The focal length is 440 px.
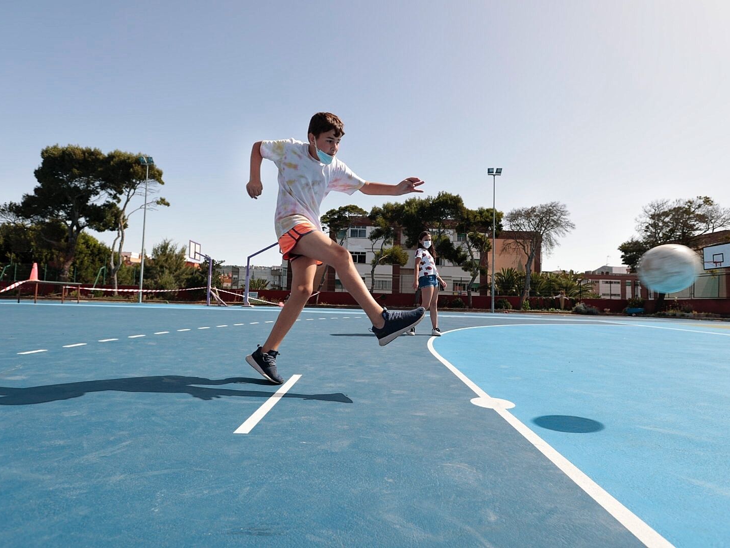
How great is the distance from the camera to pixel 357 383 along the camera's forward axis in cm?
421

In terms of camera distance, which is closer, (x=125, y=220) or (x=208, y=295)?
(x=208, y=295)

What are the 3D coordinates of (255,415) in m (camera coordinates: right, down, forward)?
(-0.76, 0.98, 3.07)

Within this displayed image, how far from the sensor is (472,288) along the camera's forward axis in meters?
41.5

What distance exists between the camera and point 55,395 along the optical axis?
3.52 m

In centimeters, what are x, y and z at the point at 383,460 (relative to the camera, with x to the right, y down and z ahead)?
(10, 98, 231)

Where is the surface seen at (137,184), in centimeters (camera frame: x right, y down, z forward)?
(-2162, -849, 4201)

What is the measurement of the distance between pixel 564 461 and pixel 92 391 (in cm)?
356

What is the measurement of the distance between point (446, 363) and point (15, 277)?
4550 centimetres

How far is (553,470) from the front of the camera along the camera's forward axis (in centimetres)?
223

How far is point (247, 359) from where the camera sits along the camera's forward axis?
4.07 metres

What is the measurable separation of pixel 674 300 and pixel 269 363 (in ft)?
135

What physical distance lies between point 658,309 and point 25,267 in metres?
54.1

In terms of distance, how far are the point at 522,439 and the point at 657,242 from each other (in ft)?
139

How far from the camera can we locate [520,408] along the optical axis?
3.44 metres

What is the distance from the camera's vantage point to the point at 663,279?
8489mm

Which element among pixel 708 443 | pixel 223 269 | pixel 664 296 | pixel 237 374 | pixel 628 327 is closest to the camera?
pixel 708 443

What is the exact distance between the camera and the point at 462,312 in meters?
31.4

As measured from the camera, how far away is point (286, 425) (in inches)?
112

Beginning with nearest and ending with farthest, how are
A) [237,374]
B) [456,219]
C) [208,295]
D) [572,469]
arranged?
[572,469], [237,374], [208,295], [456,219]

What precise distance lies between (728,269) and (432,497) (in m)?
47.2

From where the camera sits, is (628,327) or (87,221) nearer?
(628,327)
